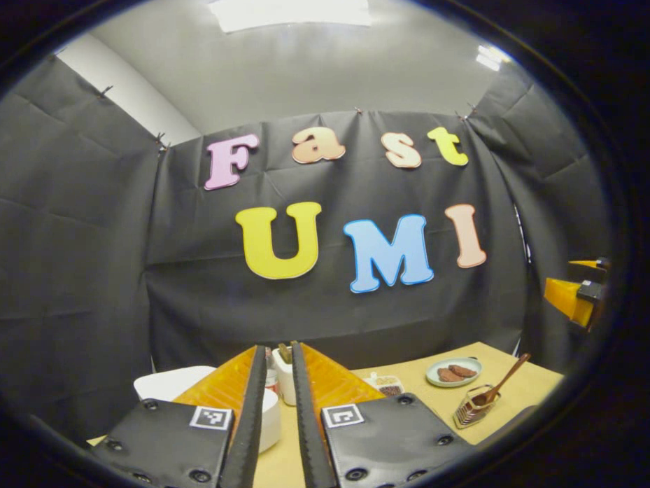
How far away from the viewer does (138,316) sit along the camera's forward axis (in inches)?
28.76

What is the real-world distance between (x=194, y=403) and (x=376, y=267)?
0.887 m

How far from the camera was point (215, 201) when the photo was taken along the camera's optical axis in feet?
3.134

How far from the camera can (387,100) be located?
202.6cm

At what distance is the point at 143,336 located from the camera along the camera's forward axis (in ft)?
2.387

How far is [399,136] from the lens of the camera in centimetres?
104.6

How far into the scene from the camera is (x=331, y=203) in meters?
0.961

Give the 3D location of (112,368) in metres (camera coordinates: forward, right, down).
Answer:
(0.458, -0.839, 0.608)

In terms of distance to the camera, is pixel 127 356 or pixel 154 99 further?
pixel 154 99

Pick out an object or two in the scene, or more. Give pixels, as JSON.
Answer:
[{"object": "holder", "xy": [474, 407]}, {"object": "white rice cooker", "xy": [170, 382]}]

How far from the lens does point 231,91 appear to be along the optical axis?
6.038ft

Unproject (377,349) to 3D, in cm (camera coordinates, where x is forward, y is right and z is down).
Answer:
(83.4, 24.3, 49.2)

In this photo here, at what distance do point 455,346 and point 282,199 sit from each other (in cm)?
112.7

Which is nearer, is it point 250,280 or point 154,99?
point 250,280

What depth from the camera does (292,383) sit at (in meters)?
0.537

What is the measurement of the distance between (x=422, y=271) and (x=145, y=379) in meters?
1.059

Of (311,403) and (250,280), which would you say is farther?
(250,280)

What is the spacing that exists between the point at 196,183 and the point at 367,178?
868mm
